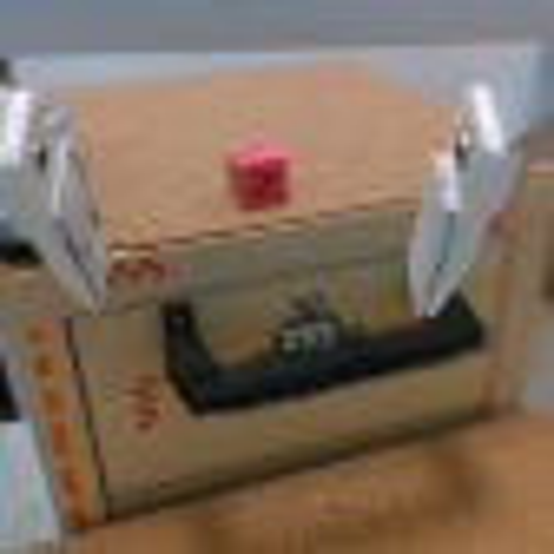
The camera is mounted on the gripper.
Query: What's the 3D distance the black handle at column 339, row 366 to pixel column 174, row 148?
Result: 25.9 cm.
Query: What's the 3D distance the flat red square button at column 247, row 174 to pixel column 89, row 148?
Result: 19.4 cm.
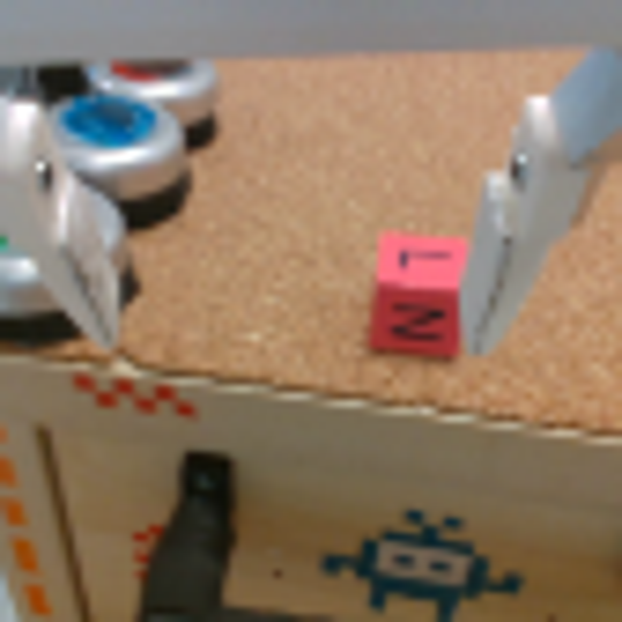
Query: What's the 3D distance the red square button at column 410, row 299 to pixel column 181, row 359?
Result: 9.1 cm.
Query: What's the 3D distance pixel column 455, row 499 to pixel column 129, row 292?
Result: 16.1 cm.
